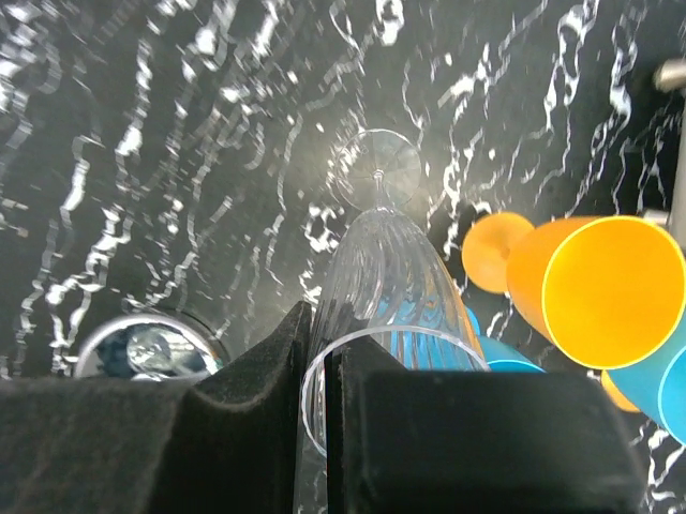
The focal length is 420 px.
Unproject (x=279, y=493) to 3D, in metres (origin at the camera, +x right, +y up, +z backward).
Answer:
(-0.011, -0.041, -0.073)

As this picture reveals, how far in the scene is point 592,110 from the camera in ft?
1.21

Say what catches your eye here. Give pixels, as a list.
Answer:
- clear wine glass (388, 273)

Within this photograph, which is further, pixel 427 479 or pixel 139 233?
pixel 139 233

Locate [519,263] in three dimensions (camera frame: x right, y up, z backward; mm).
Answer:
(112, -2, -269)

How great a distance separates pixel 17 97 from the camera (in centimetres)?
36.6

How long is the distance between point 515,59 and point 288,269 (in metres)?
0.27

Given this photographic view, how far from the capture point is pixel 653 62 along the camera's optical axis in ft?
1.19

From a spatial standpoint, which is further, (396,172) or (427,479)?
(396,172)

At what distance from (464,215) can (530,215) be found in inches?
2.37

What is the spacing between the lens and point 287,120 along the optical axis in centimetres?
37.0

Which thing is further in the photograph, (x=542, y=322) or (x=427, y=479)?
(x=542, y=322)

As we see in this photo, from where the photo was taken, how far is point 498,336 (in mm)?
401

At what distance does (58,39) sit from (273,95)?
0.19m

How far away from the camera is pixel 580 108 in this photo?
0.37 metres

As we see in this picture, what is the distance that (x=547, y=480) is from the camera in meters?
0.03

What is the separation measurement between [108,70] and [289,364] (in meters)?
0.38

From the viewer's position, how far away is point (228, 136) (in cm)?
37.2
